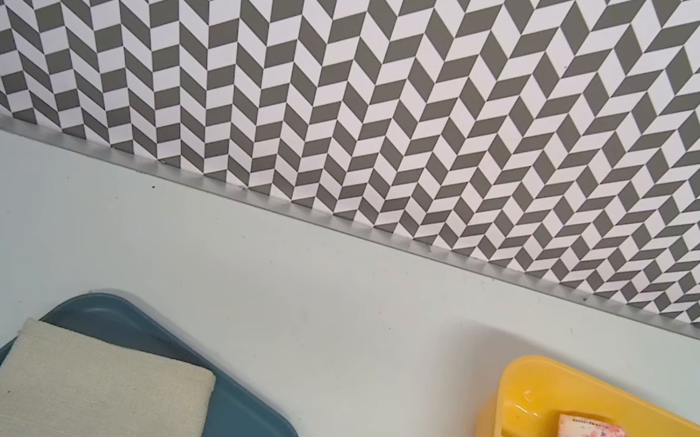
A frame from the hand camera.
Q: Please report the distance between the lens and pixel (154, 365). Answer in cm.
A: About 33.4 centimeters from the camera.
Q: From this vantage point, how far off is the yellow storage box at pixel (488, 435)? Answer in cm.
A: Roughly 35.1 centimeters.
Q: How far away from the viewer does pixel (225, 105) sit? Answer in cm.
A: About 42.6 centimeters from the camera.
